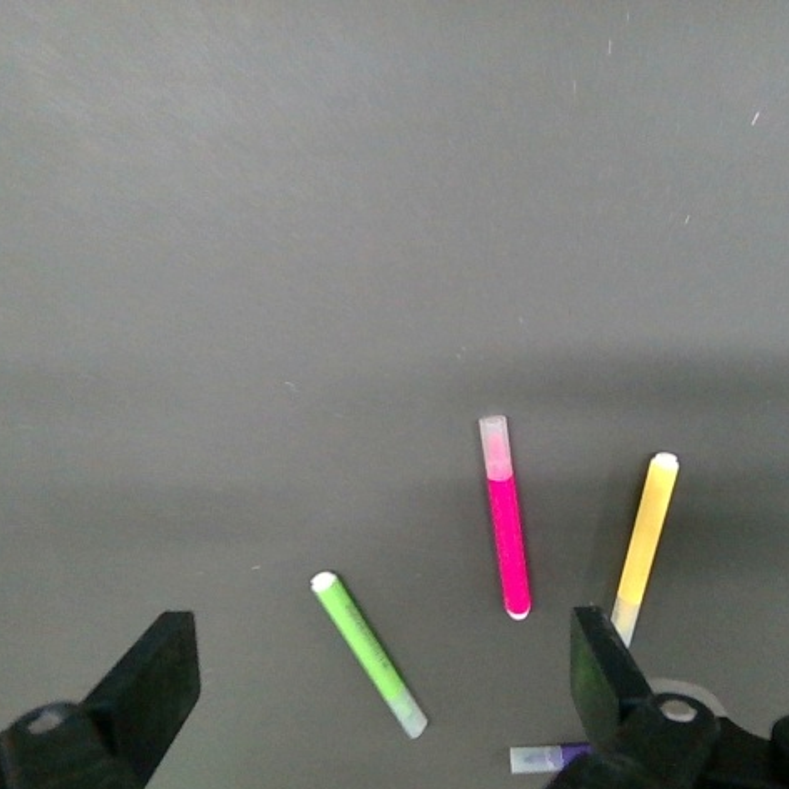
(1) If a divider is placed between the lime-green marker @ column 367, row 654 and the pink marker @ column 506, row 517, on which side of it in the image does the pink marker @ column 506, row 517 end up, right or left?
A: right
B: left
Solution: A
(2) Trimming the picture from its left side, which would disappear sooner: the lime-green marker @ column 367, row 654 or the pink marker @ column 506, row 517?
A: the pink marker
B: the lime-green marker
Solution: B
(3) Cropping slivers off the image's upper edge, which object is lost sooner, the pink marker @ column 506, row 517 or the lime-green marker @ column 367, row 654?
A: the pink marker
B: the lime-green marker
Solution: A
